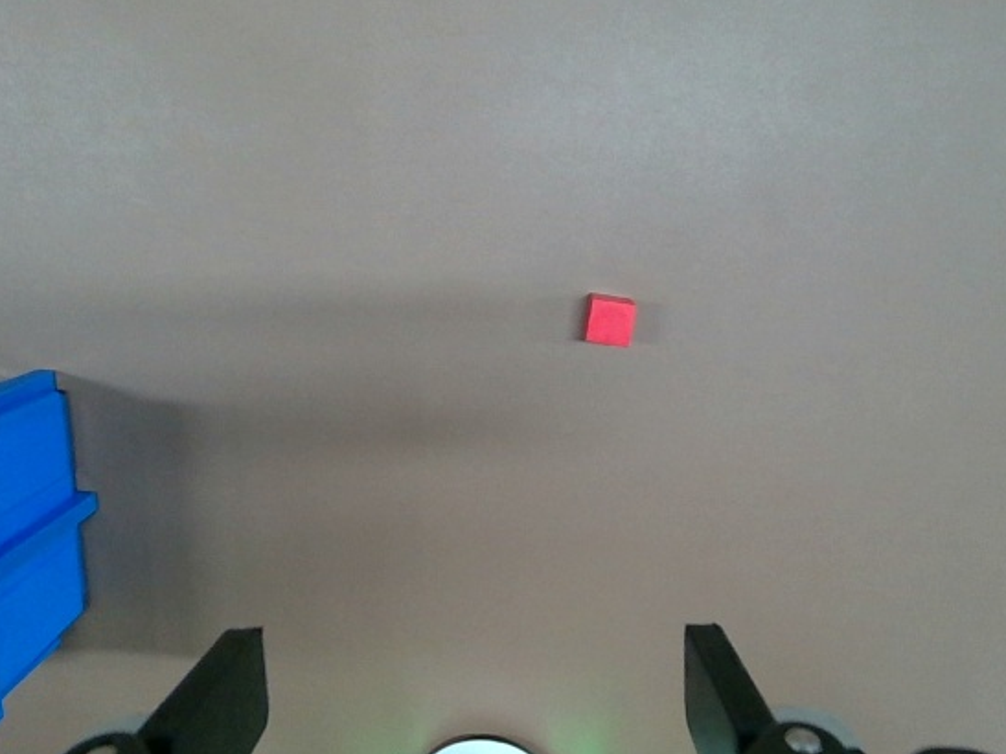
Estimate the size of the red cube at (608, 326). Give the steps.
Actual size ~ 3.8 cm
Edges: (607, 345), (612, 297)
Apparent size = sqrt((612 - 607)**2 + (345 - 297)**2) = 48 px
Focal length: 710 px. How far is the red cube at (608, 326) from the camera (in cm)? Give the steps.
Depth = focal length * actual size / apparent size = 710 * 3.8 / 48 = 56.2 cm
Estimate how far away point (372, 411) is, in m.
0.635
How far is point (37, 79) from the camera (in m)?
0.571
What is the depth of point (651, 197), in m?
0.579
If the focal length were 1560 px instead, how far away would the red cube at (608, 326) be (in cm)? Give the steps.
Depth = focal length * actual size / apparent size = 1560 * 3.8 / 48 = 123.5 cm
